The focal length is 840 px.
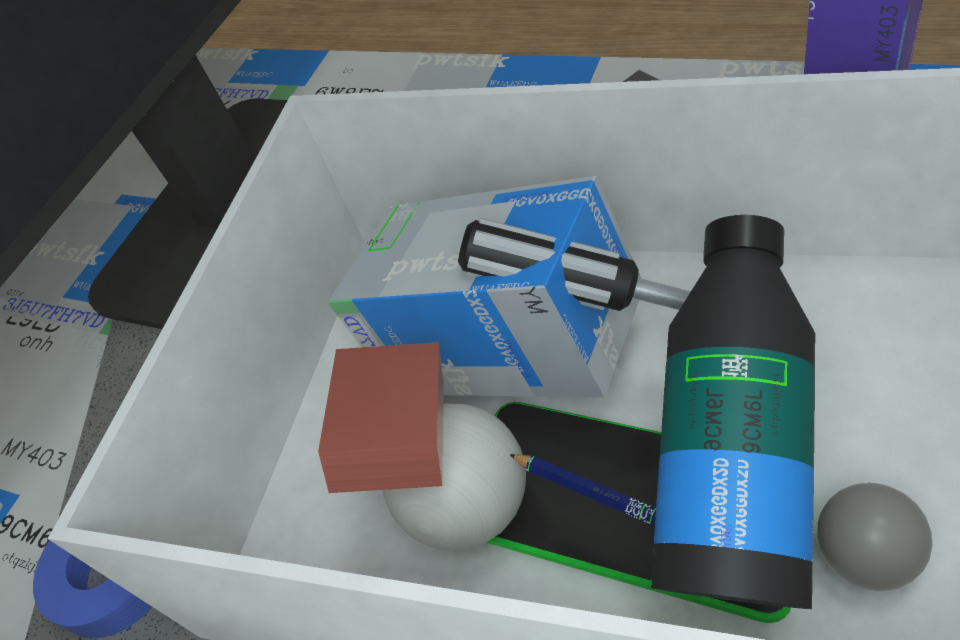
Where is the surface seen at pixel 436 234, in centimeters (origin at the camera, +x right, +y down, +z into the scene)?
(-2.2, -4.2, 41.7)

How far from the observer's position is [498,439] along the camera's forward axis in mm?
366

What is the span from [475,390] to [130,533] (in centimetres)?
17.1

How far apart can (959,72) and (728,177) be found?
0.11 m

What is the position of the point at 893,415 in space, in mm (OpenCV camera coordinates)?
(195, 45, 396)

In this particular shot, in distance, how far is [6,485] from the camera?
0.50m

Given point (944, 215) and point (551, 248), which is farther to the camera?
point (944, 215)

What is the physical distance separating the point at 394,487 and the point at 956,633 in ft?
0.76

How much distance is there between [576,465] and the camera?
1.341 ft

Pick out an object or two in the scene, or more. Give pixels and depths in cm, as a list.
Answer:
- ball (874, 536): 32.5 cm
- block (384, 419): 33.4 cm

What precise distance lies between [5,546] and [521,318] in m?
0.33

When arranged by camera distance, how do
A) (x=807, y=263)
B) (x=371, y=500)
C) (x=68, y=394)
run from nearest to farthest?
(x=371, y=500) → (x=807, y=263) → (x=68, y=394)

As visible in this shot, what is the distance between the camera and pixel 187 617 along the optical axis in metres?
0.38

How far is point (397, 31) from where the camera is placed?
1.90m

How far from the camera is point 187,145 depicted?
536 millimetres

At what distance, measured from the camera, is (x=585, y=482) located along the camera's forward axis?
1.140 ft

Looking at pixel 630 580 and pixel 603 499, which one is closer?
pixel 603 499

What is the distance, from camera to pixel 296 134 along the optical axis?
46.3 cm
